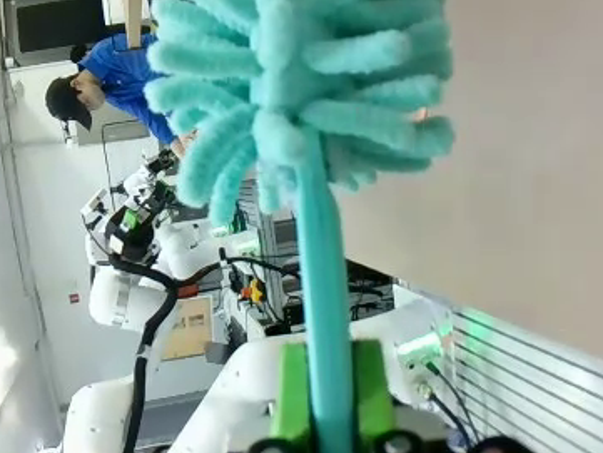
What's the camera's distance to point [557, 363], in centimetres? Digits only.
74.6
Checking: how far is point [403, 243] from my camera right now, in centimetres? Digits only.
86.8
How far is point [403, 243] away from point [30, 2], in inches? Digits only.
253.8
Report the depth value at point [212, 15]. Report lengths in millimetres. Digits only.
127
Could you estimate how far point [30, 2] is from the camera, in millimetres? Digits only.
5933
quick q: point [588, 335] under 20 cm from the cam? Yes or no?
no
